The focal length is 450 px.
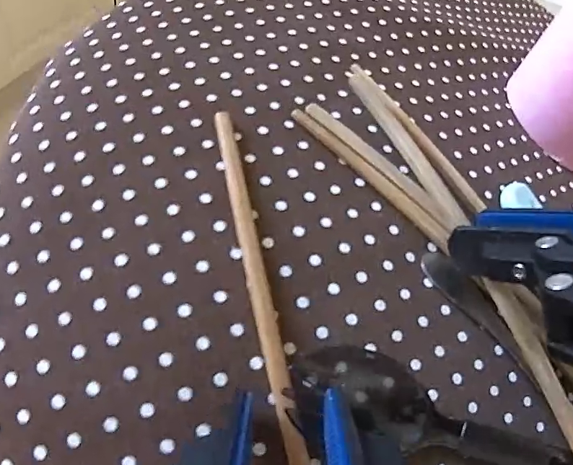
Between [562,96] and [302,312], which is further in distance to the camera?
[562,96]

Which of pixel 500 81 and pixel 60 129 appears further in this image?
pixel 500 81

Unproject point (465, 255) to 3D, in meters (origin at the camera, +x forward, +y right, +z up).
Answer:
(0.133, 0.057, -0.006)

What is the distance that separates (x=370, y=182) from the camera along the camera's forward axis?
0.17 meters

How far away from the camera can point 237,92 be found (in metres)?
0.18

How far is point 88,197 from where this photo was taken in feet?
0.47

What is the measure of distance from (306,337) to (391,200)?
6.7 centimetres

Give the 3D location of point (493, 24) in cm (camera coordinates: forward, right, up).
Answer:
(28.8, 15.6, 16.5)

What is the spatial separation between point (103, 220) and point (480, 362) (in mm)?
141

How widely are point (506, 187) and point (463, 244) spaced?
8.0cm

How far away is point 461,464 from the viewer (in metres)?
0.12

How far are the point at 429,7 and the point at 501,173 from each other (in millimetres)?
145

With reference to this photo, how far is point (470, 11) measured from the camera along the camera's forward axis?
0.29 metres

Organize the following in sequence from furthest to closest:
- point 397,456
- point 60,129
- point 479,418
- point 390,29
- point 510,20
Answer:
point 510,20
point 390,29
point 60,129
point 479,418
point 397,456

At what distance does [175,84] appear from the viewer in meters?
0.18

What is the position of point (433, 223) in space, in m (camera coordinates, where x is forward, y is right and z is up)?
(0.164, 0.056, 0.004)

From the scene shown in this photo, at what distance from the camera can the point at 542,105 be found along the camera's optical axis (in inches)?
8.19

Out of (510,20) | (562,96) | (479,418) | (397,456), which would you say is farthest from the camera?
(510,20)

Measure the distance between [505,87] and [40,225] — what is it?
256 millimetres

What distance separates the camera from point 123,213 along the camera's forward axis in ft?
0.47

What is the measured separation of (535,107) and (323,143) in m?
0.13

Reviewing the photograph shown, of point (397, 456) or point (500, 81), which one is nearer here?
point (397, 456)

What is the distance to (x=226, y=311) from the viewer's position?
0.14 meters
